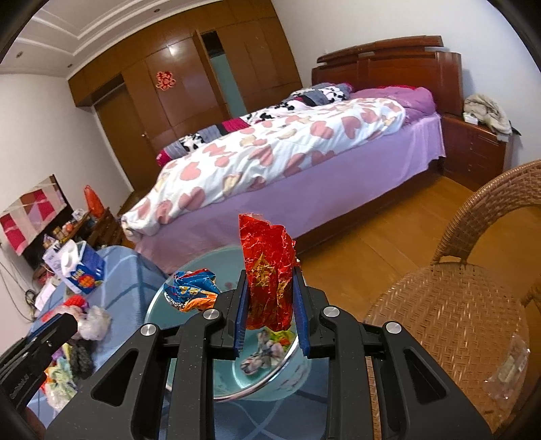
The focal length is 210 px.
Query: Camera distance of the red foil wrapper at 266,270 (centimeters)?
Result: 10.8 cm.
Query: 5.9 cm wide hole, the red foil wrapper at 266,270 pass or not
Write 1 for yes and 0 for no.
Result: 1
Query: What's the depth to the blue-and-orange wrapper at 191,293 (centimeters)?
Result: 14.9 cm.
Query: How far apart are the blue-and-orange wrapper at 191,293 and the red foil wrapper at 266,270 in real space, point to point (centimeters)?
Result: 7.8 cm.
